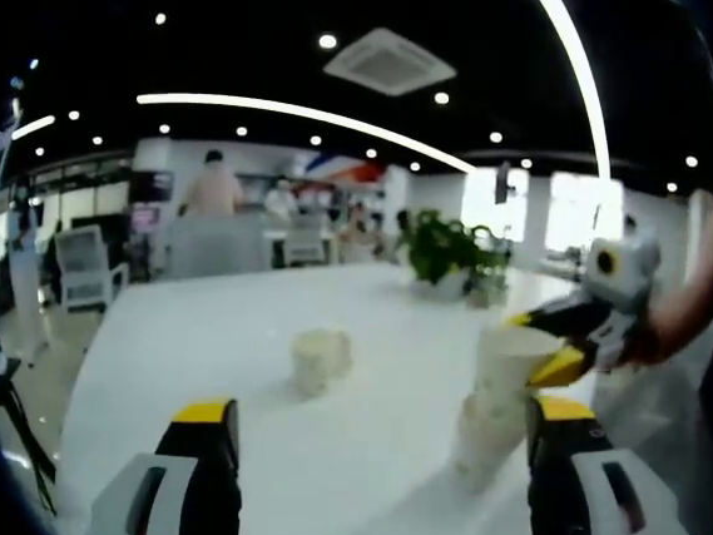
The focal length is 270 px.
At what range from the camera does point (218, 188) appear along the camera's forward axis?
7.089 ft

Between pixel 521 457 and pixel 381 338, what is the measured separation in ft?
1.265

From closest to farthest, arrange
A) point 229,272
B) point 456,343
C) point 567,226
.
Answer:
1. point 456,343
2. point 229,272
3. point 567,226

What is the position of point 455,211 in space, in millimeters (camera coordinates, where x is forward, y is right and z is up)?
(5950, 2321, 1366)

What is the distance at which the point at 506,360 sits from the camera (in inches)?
6.21

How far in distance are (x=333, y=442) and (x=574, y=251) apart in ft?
14.590

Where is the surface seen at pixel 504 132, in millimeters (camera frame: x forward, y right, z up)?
(3801, 2562, 2484)

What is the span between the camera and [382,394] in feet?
1.221

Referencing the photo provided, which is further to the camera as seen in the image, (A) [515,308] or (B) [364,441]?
(A) [515,308]

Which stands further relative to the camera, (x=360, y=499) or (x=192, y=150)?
(x=192, y=150)

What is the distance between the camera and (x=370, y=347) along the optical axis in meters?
0.523

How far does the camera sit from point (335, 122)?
12.271 ft

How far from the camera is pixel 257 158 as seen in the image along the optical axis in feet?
16.002

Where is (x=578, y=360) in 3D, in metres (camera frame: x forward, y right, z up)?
(0.138, 0.163, -0.066)

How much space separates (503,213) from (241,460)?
606.1 cm

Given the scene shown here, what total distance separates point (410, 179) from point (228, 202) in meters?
5.656

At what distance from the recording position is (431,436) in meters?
0.280

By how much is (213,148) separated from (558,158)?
21.111 feet

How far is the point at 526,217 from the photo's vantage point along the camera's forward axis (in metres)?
4.679

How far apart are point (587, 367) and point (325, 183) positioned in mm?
5962

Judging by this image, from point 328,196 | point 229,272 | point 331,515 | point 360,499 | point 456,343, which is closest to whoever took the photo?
point 331,515

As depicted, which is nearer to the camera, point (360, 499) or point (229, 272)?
point (360, 499)

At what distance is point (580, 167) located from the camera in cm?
358.9
